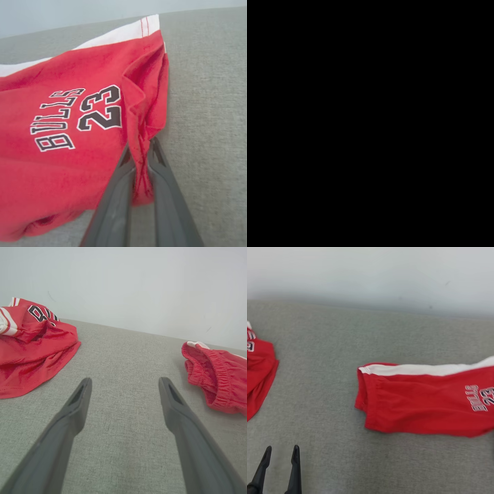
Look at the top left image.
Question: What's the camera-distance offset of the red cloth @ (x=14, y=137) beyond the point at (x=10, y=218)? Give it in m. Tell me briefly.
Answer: Approximately 0.029 metres.

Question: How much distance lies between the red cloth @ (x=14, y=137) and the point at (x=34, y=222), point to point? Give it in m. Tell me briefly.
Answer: 0.066 metres

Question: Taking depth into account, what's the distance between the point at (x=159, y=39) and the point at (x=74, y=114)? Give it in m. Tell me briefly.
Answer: 0.105 metres or so.

